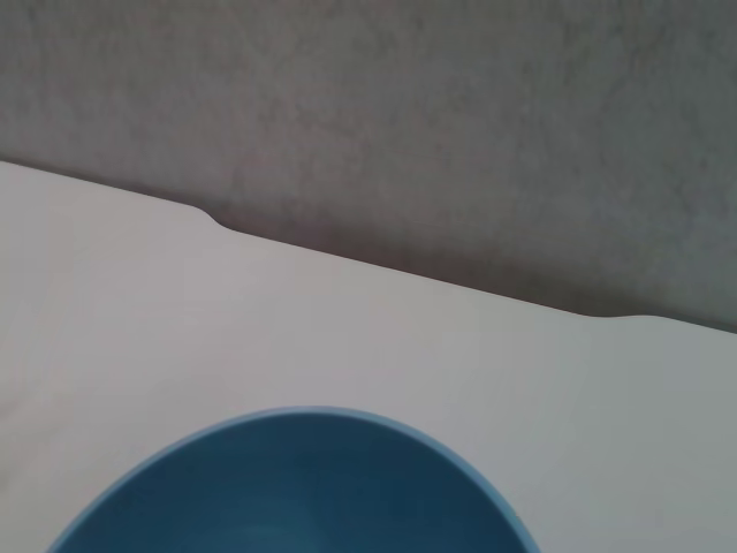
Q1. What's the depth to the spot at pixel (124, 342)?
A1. 47.5 centimeters

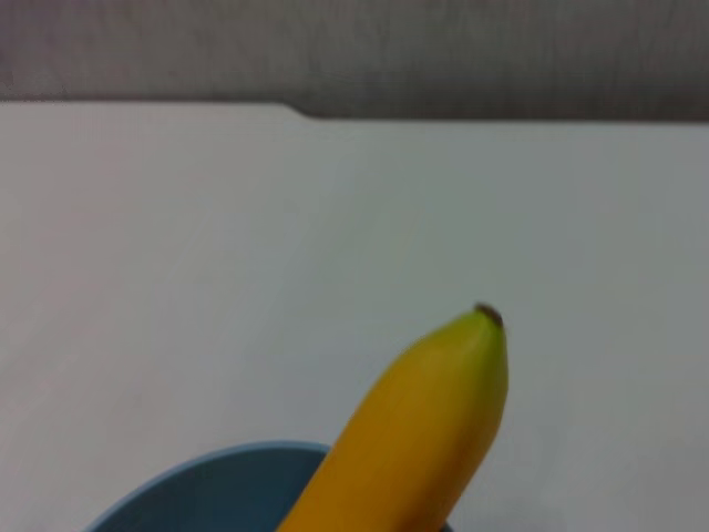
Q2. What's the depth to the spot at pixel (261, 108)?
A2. 59.6 centimeters

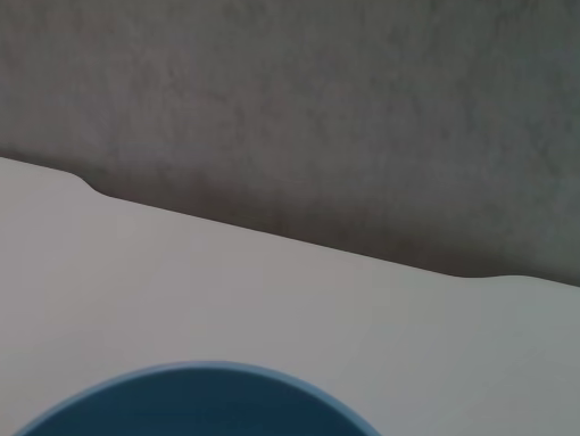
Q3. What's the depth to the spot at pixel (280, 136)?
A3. 55.6 centimeters

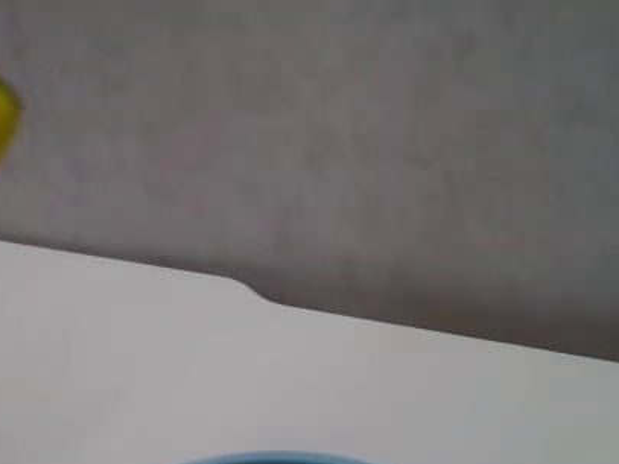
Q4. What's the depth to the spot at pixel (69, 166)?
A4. 70.3 centimeters

